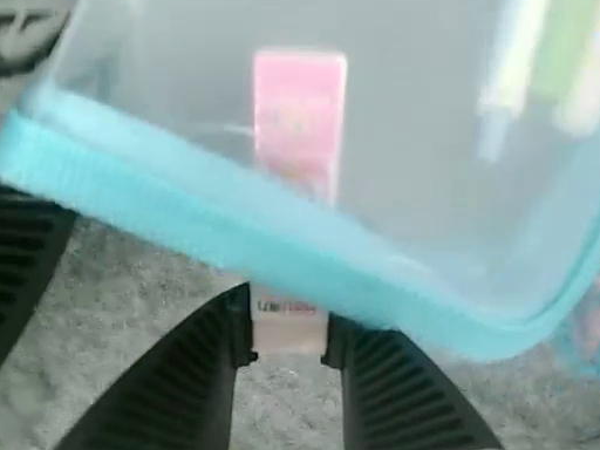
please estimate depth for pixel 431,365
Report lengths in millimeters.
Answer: 102 mm, roughly.
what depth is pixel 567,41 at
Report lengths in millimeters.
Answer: It's roughly 166 mm from the lens.
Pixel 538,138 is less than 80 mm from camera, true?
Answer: Nope
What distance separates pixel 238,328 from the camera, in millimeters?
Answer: Roughly 117 mm from the viewpoint.
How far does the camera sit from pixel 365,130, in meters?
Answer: About 0.182 m from the camera.
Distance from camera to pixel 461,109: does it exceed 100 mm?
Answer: Yep
